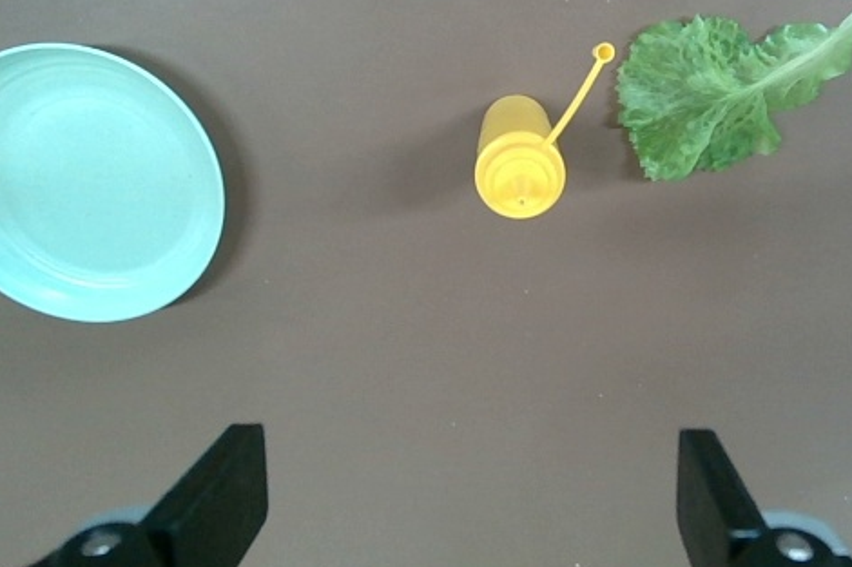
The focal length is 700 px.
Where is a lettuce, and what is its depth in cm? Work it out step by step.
Location: (698, 87)
Edges: (619, 100), (816, 94)
Size in the image = √((816 - 619)² + (100 - 94)²) = 197 px
Physical size ≈ 13.7 cm
Distance = focal length × physical size / size in the image = 700 × 13.7 / 197 = 48.7 cm
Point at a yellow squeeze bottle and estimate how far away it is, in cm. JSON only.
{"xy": [517, 158], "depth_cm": 35.8}
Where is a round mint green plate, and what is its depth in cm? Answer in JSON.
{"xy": [82, 196], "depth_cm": 49.9}
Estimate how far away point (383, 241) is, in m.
0.523
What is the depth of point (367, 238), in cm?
52.2
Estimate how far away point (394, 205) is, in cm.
51.6
